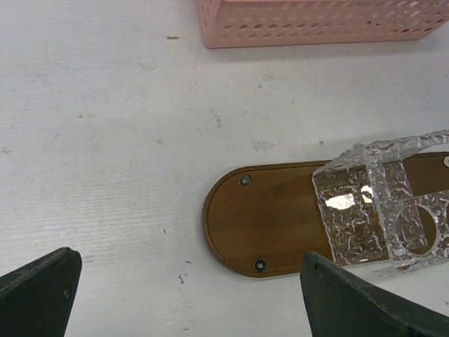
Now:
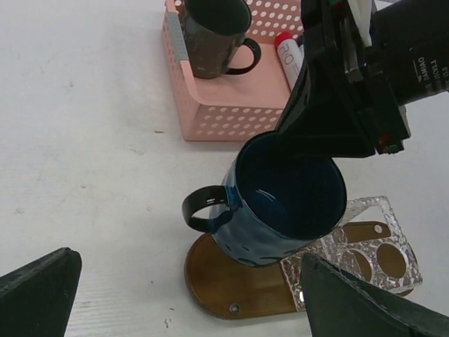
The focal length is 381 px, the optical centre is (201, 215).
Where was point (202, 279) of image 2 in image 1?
[223, 232]
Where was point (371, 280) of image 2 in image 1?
[433, 246]
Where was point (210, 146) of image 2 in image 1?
[239, 55]
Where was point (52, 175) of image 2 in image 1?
[41, 102]
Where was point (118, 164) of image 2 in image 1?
[122, 84]
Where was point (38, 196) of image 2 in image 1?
[27, 130]
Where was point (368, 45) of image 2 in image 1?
out of view
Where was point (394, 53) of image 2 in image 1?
out of view
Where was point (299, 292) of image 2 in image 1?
[339, 245]
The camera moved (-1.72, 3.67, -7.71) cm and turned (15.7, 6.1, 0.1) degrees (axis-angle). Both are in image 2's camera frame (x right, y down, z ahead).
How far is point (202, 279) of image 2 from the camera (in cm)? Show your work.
Same point in image 1: (223, 232)
Lens distortion: small
Without the rotation = (223, 232) rotated by (-15.7, -6.1, -0.1) degrees = (182, 341)
Disparity in y = 341 - 279 = 62 px
Pixels from centre = 341 - 215 = 126 px
Depth = (focal length * move down - pixels from centre * move ahead) / disparity = (381 * 3.67 - 126 * (-7.71)) / 62 = (1398.27 - (-971.46)) / 62 = 2369.73 / 62 = 38.2 cm
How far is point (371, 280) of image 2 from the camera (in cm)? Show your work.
Same point in image 1: (433, 246)
Lens distortion: small
Without the rotation = (433, 246) rotated by (-15.7, -6.1, -0.1) degrees = (392, 351)
Disparity in y = 351 - 280 = 71 px
Pixels from centre = 351 - 215 = 136 px
Depth = (focal length * move down - pixels from centre * move ahead) / disparity = (381 * 3.67 - 136 * (-7.71)) / 71 = (1398.27 - (-1048.56)) / 71 = 2446.83 / 71 = 34.5 cm
